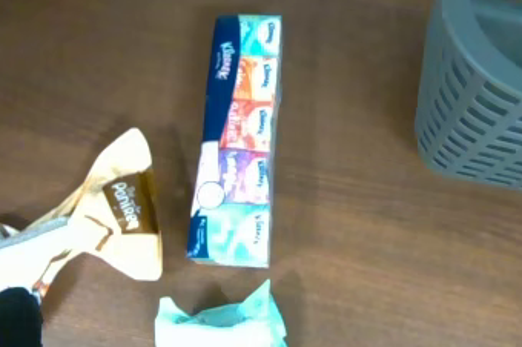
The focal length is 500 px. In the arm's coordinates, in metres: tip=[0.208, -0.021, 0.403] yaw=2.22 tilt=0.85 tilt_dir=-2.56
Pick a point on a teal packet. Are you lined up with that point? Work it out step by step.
Teal packet: at (238, 329)
Spot straight below the gripper: (284, 340)
Error right in the image ~ -0.041 m
Error up in the image ~ 0.009 m
Image right, in the arm's axes = (cos(yaw), sin(yaw)) = (cos(2.22), sin(2.22)) = (-0.605, 0.797)
Image up, in the arm's axes = (-sin(yaw), cos(yaw)) = (-0.797, -0.605)
Move = error right * image right + error up * image up = -0.041 * (-0.605, 0.797) + 0.009 * (-0.797, -0.605) = (0.018, -0.038) m
Goal = tip + move = (0.208, -0.021) + (0.018, -0.038) = (0.226, -0.059) m
Length of the move = sqrt(0.018**2 + (-0.038)**2) = 0.042 m
Lined up (within 0.02 m)? 0.042 >= 0.02, so no
